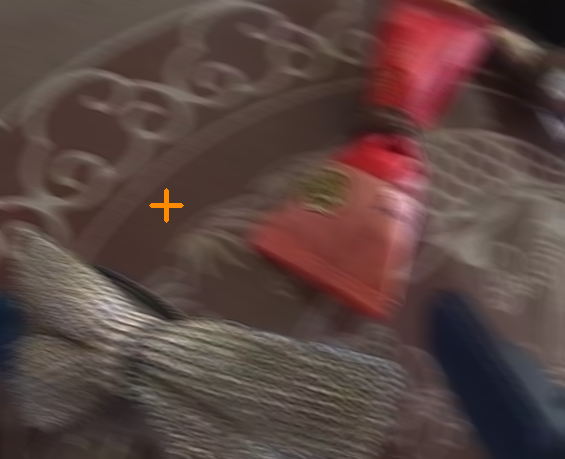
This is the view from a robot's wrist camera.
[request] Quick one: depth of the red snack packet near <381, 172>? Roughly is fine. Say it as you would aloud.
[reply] thirteen centimetres
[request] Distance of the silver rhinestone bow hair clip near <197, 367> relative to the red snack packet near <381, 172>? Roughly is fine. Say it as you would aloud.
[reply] seven centimetres
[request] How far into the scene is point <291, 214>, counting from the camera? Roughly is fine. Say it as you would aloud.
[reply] fifteen centimetres
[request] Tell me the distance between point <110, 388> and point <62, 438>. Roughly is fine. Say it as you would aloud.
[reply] four centimetres
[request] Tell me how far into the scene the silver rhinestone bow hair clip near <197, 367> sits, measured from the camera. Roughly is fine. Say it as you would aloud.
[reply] nine centimetres
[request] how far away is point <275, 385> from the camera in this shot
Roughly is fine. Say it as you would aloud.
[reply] nine centimetres
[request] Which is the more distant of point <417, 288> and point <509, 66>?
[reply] point <509, 66>
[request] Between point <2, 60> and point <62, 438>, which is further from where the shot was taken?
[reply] point <2, 60>
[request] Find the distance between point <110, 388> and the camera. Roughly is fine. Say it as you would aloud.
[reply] ten centimetres
